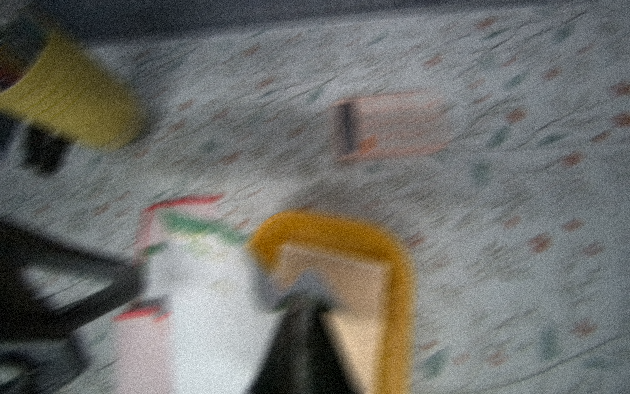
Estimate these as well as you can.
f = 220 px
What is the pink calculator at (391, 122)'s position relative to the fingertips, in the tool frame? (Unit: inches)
right 4.5 inches, up 1.3 inches, forward 9.9 inches
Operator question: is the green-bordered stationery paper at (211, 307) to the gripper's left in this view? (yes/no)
yes
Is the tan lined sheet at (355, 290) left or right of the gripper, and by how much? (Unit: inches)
right 2.2 inches
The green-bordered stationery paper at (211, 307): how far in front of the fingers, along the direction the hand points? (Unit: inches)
around 0.7 inches
